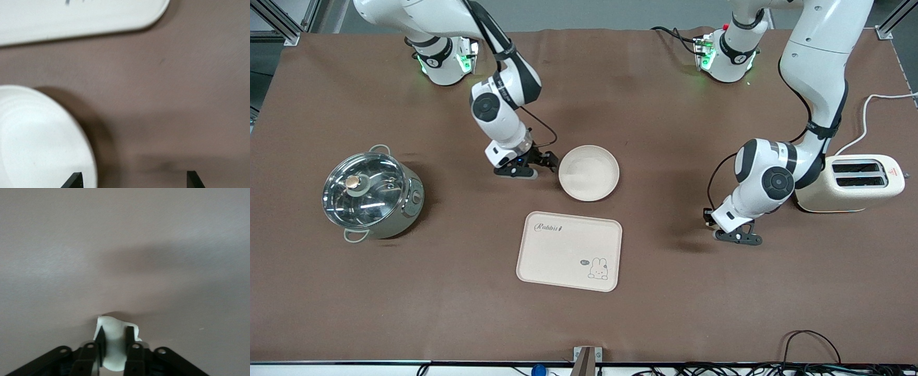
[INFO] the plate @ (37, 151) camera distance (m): 0.22
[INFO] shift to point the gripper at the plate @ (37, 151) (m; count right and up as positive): (-0.13, +0.00)
